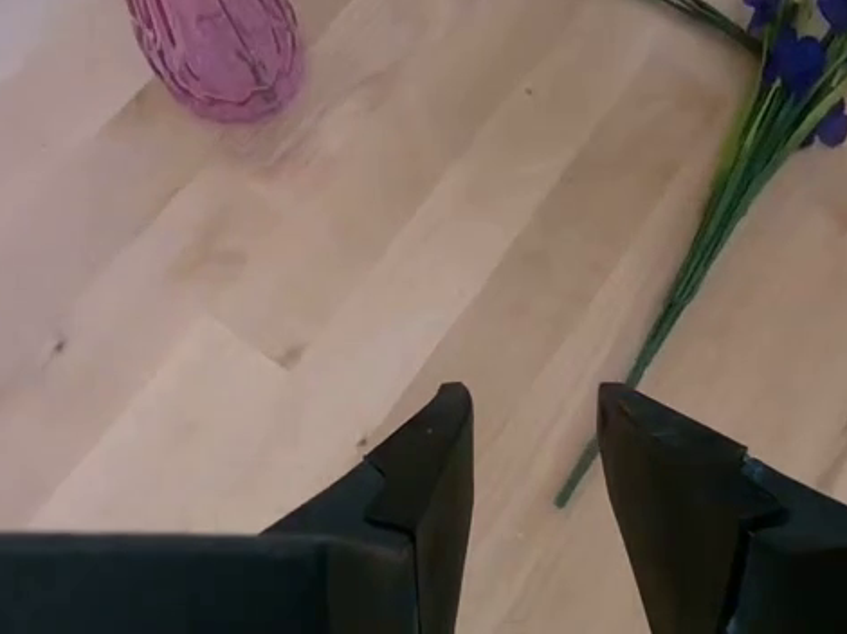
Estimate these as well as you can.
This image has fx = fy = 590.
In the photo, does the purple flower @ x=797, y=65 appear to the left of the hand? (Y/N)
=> N
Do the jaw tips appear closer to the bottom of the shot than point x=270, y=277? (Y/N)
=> Y
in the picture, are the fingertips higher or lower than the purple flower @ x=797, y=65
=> lower
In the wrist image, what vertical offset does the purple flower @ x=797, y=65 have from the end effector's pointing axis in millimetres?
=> up 74
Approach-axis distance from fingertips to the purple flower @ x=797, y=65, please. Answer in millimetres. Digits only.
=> 205
